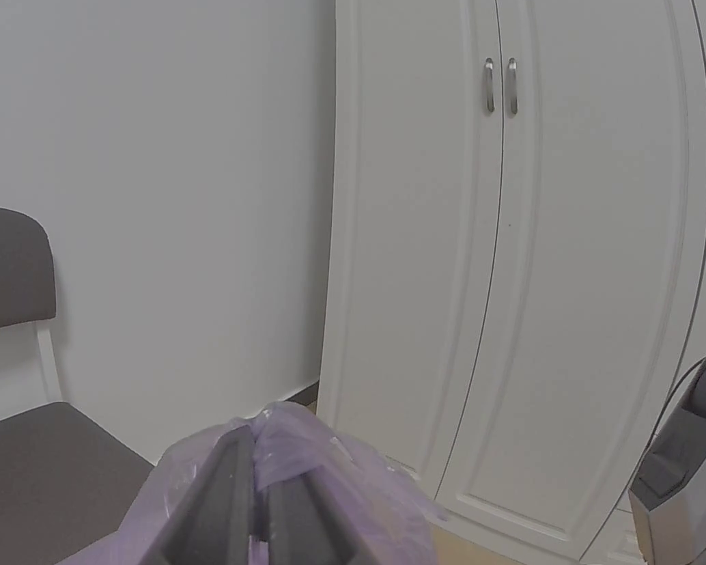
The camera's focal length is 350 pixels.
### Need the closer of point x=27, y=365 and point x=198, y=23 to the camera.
point x=27, y=365

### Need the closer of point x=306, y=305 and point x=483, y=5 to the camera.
point x=483, y=5

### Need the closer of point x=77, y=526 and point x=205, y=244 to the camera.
point x=77, y=526

